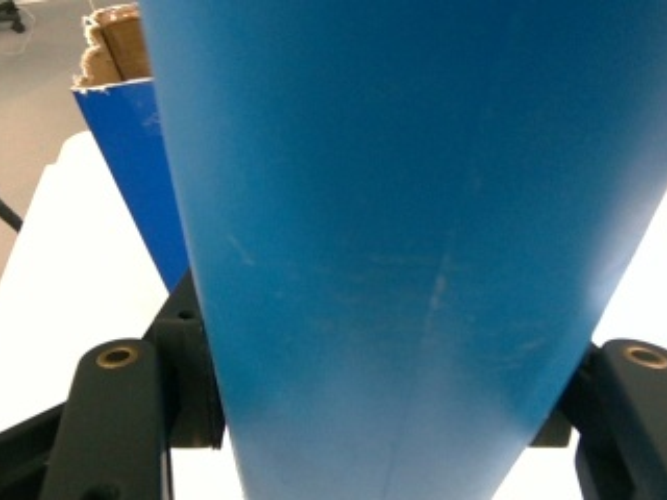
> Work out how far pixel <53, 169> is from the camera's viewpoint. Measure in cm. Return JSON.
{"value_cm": 42.1}
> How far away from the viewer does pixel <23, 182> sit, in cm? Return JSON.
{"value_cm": 145.2}
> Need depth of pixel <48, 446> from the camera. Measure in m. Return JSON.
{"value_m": 0.064}
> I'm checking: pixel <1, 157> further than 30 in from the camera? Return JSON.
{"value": true}
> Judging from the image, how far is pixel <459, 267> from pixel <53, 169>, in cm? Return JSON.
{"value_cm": 47.9}
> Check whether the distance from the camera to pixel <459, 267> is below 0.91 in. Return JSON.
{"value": false}
